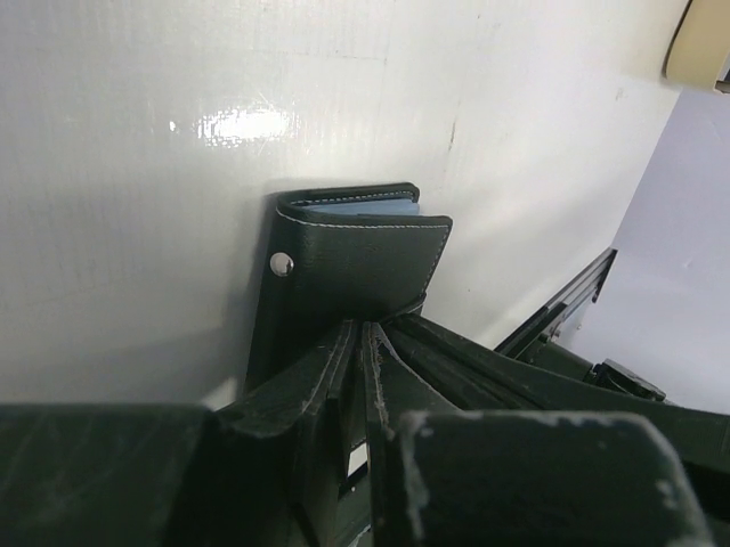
Q1. How much is the distance from the pale blue credit card seen at [356, 210] to the point at [21, 451]? A rough figure will do. Tell me briefly.
A1. Around 0.11 metres, point to point.

Q2. depth from camera for the pale blue credit card seen at [356, 210]
A rough figure will do. Tell me briefly.
A2. I'd say 0.14 metres.

Q3. The point at [50, 125] or the card holder seen at [363, 266], farther from camera? Tell me briefly.
A3. That would be the card holder seen at [363, 266].

Q4. Please report the distance between the lens and the point at [309, 321]. A rough figure will do. Tell me briefly.
A4. The depth is 0.14 metres.

Q5. Tell me which of the point at [146, 287] and the point at [34, 92] sits nearer to the lens. Tell me briefly.
A5. It's the point at [34, 92].

Q6. Would you say the point at [194, 35] sits under 0.16 metres away from the camera? Reply YES or NO.
A6. YES

Q7. I'm wondering how far the point at [34, 92] is from the card holder seen at [363, 266]. A rough figure will do. Tell me briefly.
A7. Close to 0.09 metres.

Q8. Distance from the point at [194, 35] to the point at [146, 287]? A rough figure will do. Tell me briefly.
A8. 0.06 metres

